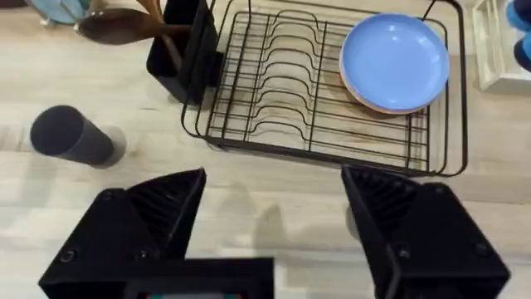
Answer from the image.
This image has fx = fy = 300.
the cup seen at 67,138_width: 7 cm
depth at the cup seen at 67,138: 42 cm
